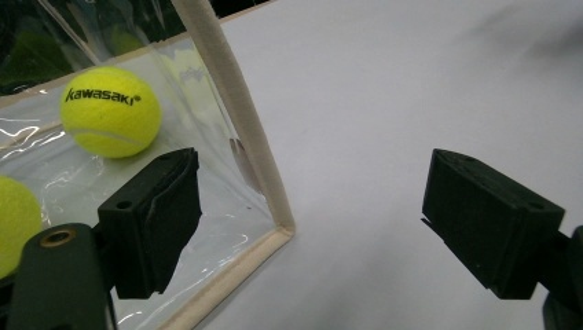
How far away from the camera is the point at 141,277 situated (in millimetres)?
69

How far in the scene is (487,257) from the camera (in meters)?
0.074

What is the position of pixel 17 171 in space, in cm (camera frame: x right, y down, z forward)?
(-22.4, 0.5, 24.2)

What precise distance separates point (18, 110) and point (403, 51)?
428 mm

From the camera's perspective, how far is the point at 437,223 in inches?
3.63

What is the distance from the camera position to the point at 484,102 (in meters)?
0.246

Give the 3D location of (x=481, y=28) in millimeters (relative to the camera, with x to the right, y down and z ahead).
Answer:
(231, -167, 360)

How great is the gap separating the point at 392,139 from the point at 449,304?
0.397 ft

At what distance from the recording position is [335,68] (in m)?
0.319

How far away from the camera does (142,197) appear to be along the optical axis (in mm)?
70

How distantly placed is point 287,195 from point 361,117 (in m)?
0.101

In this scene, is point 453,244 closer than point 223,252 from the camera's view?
Yes

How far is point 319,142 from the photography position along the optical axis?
9.01 inches

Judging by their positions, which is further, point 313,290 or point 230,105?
point 313,290

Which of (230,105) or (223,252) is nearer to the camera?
(230,105)

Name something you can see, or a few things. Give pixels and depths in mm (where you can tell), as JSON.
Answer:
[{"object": "balls", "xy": [110, 112], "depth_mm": 194}, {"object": "clear bag", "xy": [265, 186]}]

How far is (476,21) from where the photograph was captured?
37.6 cm
